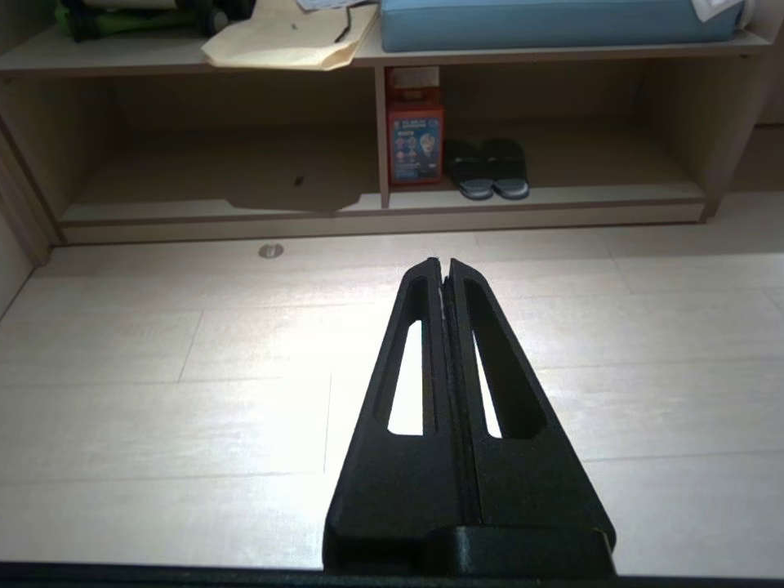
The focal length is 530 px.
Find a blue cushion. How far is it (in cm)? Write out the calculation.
Location: (429, 25)
Edges: (381, 25), (734, 25)
Apparent span = 734 - 381 = 353 px
True span: about 70.2 cm
Depth = focal length * true span / apparent span = 530 * 70.2 / 353 = 105.4 cm
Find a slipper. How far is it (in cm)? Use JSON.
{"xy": [505, 153], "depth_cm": 141.3}
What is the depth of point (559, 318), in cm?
110.0
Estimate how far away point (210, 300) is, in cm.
115.5
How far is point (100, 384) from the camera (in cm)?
99.3
